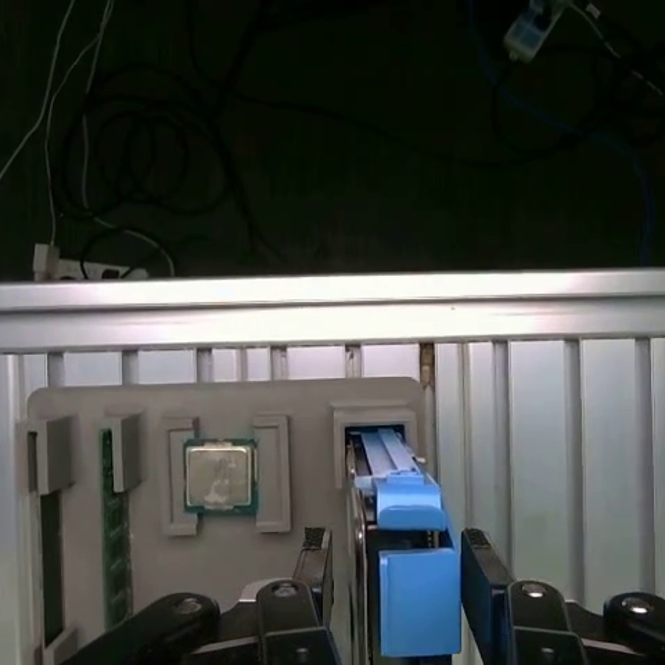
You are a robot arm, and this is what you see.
Operator: What is the distance between the memory stick located at (108, 513) and the grey holder tray located at (298, 402), measured point to point? Reply in plain English.
Robot: My estimate is 10.4 cm.
Operator: To grasp the processor chip, what opening width is needed? Reply in plain English.
Robot: The processor chip: about 3.4 cm.
Operator: Now determine: the grey holder tray or the disk, which is farther from the camera? Reply in plain English.
Robot: Farther: the grey holder tray
